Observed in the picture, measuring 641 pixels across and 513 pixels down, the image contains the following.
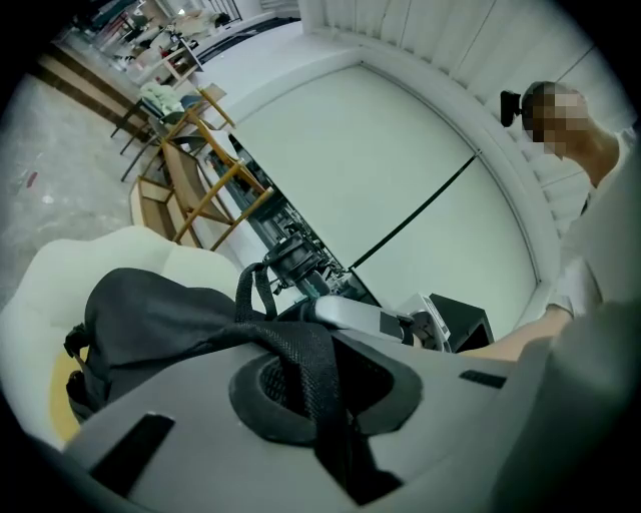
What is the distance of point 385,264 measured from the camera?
0.984 m

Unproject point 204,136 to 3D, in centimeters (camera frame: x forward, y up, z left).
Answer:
(40.5, 46.1, 45.7)

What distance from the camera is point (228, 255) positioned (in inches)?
33.69

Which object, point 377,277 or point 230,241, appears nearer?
point 230,241

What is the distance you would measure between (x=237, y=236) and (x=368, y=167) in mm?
1036

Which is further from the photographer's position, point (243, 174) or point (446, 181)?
point (446, 181)

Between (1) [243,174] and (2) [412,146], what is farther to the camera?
(2) [412,146]

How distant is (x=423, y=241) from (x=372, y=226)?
1.300 feet

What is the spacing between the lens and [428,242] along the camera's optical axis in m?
0.963

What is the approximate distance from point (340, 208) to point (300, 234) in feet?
1.087

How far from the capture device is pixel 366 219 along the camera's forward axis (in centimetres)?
100.1

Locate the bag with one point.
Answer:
[149, 321]

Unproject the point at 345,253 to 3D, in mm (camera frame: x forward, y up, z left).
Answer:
(1008, 8, -152)

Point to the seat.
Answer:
[40,291]

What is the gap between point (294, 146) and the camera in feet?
3.474

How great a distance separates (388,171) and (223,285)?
1.221m

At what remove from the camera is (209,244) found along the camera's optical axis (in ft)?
2.902

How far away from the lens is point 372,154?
101.0 centimetres

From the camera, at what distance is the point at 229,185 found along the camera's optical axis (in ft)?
4.126
